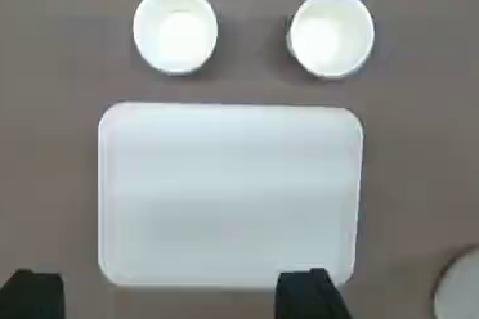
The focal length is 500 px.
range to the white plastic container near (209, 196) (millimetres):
585
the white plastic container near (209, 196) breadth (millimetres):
302
